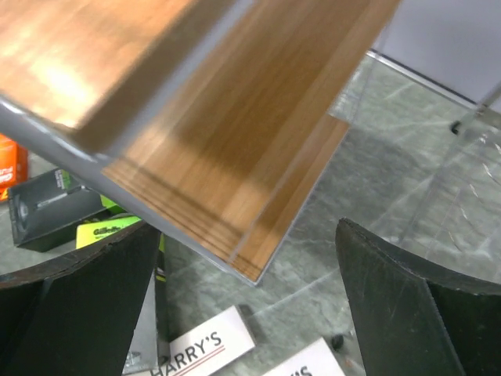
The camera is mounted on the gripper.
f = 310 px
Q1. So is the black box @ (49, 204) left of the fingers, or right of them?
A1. left

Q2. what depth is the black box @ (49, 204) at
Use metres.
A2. About 0.445 metres from the camera.

